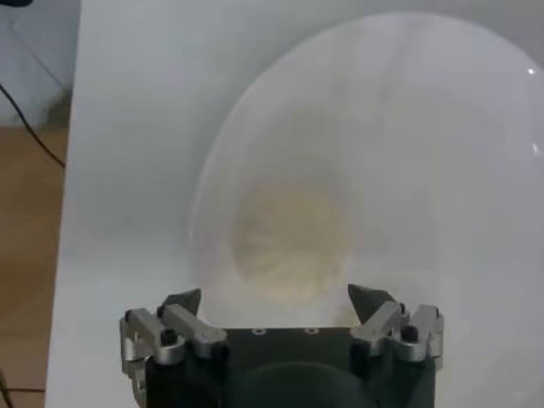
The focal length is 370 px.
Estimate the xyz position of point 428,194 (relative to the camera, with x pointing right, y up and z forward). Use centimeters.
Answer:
(11.8, 0.7, 28.1)

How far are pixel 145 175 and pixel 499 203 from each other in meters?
0.268

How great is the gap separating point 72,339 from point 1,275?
92.1 centimetres

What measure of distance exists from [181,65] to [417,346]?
0.709 feet

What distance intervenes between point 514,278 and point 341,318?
14.7 cm

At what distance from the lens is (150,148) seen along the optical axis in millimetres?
246

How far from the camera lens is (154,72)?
0.797 ft

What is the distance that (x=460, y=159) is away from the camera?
11.09 inches

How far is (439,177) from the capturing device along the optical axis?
281mm

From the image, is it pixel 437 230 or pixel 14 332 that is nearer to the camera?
pixel 437 230

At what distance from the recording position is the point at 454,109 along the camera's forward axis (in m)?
0.275

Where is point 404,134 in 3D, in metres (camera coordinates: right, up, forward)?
(0.098, 0.051, 0.272)

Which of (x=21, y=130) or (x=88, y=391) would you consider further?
(x=21, y=130)

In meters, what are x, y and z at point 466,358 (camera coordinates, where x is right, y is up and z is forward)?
(0.158, -0.125, 0.297)

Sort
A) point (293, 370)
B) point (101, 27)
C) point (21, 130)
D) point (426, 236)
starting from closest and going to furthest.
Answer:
point (293, 370) → point (101, 27) → point (426, 236) → point (21, 130)

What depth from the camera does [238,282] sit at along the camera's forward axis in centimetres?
25.6

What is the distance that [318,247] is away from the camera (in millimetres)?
268

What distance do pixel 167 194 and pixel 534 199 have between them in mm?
282

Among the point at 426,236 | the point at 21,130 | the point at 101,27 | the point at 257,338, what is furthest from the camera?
the point at 21,130

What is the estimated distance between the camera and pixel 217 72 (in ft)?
0.821

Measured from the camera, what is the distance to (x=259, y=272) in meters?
0.260

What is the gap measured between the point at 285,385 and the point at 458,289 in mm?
218

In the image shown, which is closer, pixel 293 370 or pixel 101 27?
pixel 293 370
